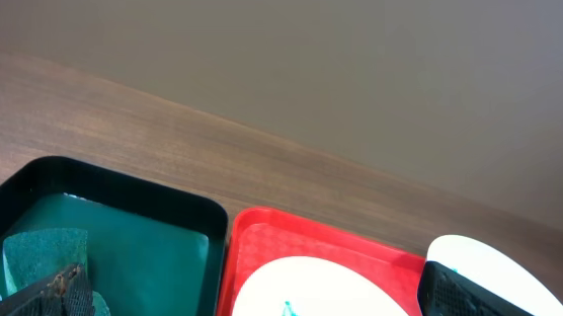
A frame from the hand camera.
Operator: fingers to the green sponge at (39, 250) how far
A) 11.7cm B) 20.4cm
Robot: B)
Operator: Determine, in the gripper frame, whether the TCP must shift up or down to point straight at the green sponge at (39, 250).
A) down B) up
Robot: A)
